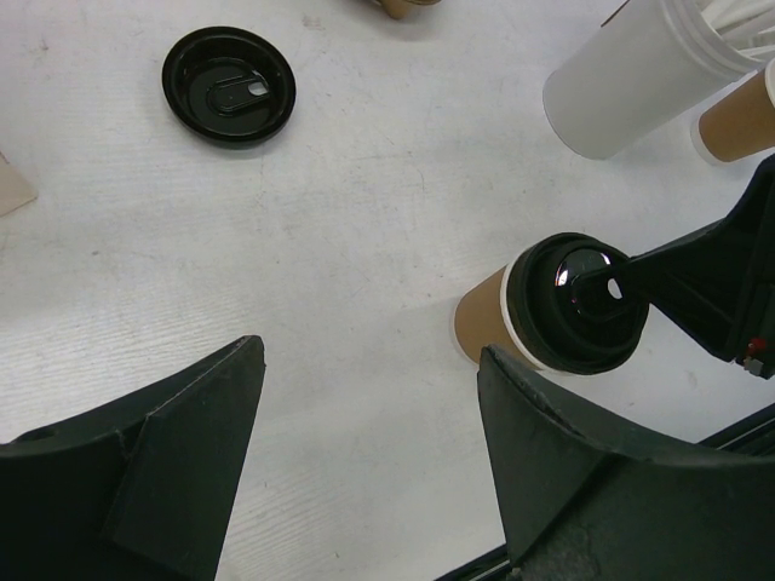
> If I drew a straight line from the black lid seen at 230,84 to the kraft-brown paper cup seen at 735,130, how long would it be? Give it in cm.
51.0 cm
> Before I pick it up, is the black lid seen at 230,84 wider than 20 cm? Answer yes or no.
no
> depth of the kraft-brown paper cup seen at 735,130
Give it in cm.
50.0 cm
